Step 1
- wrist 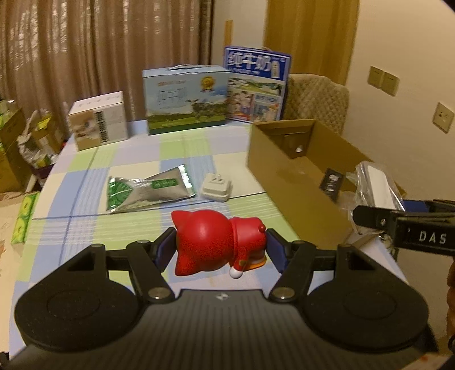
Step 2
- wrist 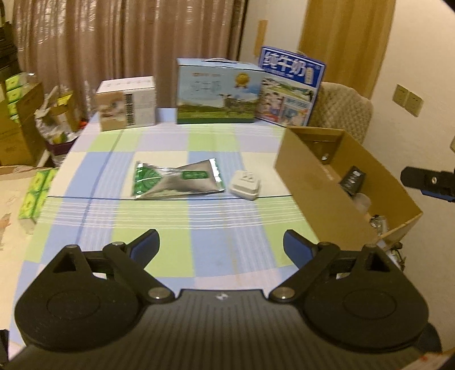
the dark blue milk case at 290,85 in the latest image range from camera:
26 inches
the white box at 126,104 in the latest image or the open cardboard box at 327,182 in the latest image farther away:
the white box
